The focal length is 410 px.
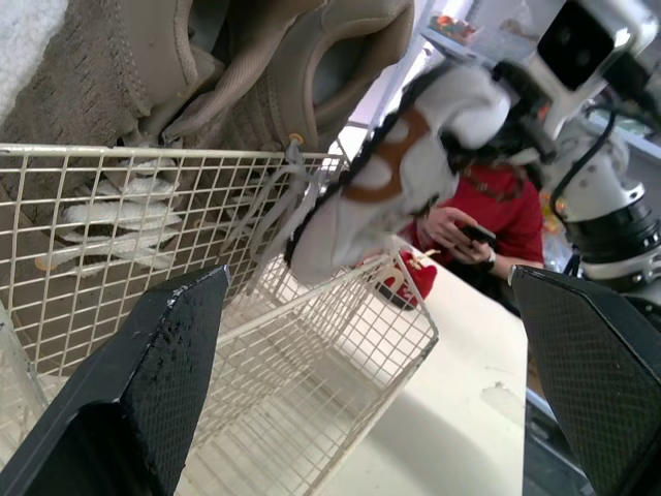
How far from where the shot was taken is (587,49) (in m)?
0.216

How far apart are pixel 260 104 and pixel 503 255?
1120 millimetres

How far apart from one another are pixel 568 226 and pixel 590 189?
0.121 feet

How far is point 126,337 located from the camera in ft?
0.207

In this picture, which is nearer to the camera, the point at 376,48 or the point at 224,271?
the point at 224,271

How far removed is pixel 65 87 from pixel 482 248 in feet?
3.298

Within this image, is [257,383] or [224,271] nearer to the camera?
[224,271]

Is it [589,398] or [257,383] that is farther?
[257,383]

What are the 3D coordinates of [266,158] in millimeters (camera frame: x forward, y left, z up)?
(216, 36, 46)

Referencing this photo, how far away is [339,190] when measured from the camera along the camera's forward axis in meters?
0.234

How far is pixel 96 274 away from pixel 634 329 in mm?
197

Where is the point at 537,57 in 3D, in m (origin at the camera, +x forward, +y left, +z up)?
(0.235, -0.118, 0.109)

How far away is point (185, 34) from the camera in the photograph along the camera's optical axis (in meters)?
0.132

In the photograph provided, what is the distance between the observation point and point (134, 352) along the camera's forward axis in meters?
0.060

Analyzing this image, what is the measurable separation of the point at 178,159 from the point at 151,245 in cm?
4.6

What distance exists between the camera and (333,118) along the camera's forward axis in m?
0.232

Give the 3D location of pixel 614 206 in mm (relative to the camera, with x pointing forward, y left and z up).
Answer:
(301, -209, 29)

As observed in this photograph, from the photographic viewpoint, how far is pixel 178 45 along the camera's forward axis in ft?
0.433

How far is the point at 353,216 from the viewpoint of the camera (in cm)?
23.2

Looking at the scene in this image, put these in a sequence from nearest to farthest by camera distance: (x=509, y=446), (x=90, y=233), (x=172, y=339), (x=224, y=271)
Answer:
(x=172, y=339), (x=224, y=271), (x=90, y=233), (x=509, y=446)

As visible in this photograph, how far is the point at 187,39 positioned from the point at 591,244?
1.042 feet

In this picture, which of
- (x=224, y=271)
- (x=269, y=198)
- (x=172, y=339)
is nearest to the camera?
(x=172, y=339)

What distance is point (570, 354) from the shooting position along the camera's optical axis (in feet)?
0.252
